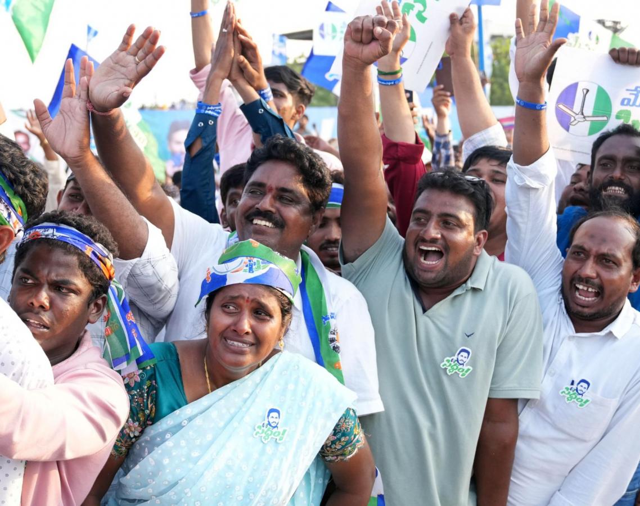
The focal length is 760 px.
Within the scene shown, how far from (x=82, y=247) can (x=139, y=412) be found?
1.80 ft

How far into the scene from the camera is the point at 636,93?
4.26m

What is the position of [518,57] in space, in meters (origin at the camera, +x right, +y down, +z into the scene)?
(0.86, -0.84, 3.27)

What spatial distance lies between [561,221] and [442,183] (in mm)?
998

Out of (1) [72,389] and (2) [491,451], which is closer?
(1) [72,389]

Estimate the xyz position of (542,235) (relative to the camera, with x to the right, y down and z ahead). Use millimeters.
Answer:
(948, -76, 3240)

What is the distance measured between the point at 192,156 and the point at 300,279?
1.31m

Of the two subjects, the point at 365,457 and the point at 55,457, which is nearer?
the point at 55,457

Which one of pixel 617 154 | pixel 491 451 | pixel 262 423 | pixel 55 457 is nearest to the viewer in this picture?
pixel 55 457

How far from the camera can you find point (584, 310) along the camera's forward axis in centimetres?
309

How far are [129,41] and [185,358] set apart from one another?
114 cm

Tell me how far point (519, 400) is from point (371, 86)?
1374mm

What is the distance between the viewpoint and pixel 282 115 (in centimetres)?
485

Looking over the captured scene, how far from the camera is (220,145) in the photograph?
16.2 feet

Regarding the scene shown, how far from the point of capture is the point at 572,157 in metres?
4.40

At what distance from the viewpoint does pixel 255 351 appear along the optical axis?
251 cm

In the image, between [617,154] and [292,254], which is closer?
[292,254]

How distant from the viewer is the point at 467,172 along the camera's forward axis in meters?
3.87

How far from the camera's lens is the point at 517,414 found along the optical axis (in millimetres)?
2969

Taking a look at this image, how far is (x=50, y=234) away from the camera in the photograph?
7.85 feet

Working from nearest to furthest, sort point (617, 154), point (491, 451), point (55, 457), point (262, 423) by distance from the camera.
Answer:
point (55, 457) < point (262, 423) < point (491, 451) < point (617, 154)

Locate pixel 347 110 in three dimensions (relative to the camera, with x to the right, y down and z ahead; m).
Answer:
(0.11, -0.56, 3.01)

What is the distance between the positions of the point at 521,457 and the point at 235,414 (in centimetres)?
122
